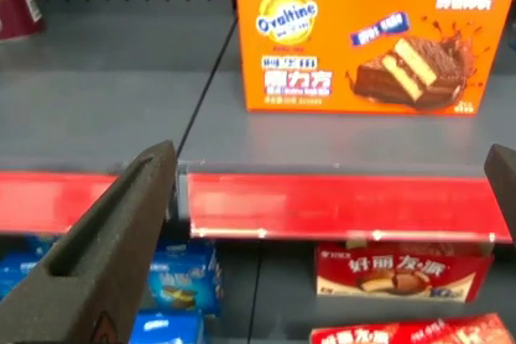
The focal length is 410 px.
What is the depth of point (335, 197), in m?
0.270
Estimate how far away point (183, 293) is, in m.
0.611
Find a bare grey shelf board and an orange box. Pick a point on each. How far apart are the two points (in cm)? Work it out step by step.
Bare grey shelf board: at (68, 95), depth ≈ 33.9 cm
Orange box: at (371, 31), depth ≈ 28.1 cm
Difference across the image ≈ 24.7 cm
Depth difference = 33.9 - 28.1 = 5.8 cm
Straight-line distance = √(difference across the image² + depth difference²) = √(24.7² + 5.8²) = 25.4 cm
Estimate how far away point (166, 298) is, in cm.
61.9
